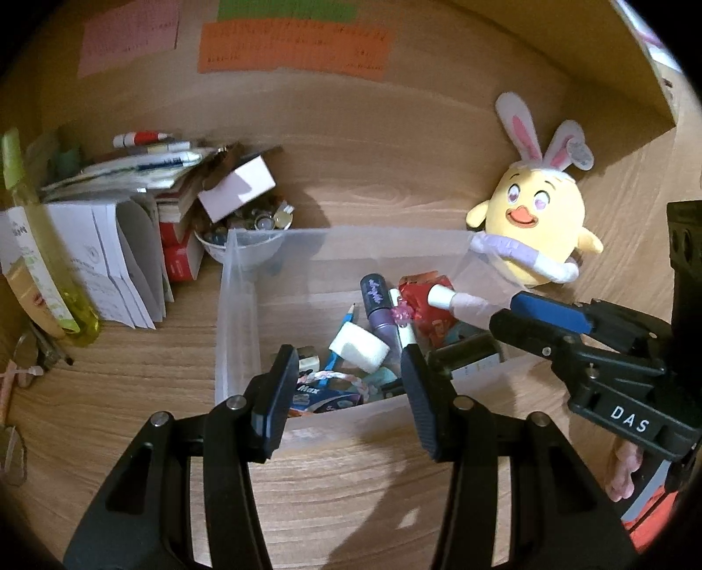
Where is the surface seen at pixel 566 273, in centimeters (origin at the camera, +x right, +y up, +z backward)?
(27.2, 1.2, -26.0)

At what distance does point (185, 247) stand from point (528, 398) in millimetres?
369

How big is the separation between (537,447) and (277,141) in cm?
33.2

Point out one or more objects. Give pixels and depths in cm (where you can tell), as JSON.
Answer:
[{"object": "white label", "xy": [478, 367]}, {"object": "clear plastic bin", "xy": [351, 233]}, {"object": "yellow-green bottle", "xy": [39, 237]}, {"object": "red packet", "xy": [421, 297], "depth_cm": 25.7}, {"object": "purple tube", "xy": [380, 311], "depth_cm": 23.8}, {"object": "white foam roll", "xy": [359, 348], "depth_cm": 18.8}]

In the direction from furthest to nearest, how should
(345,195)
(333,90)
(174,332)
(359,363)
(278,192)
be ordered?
(345,195)
(278,192)
(333,90)
(174,332)
(359,363)

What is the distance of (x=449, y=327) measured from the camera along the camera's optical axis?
9.67 inches

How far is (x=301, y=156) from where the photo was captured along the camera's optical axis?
29.1 cm

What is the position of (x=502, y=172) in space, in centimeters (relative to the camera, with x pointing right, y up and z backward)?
(24.6, 17.9, -36.0)

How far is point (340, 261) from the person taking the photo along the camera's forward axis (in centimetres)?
25.8

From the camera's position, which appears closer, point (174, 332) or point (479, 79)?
point (174, 332)

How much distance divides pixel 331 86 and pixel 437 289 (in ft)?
0.808

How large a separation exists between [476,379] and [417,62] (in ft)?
1.089

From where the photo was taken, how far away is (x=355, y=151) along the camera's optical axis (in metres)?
0.303

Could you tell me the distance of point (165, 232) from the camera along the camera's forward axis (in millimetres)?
199

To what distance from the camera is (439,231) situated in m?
0.268

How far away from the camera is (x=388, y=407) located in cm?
12.3

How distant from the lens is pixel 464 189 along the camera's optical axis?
1.222 feet

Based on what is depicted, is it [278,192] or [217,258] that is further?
[278,192]
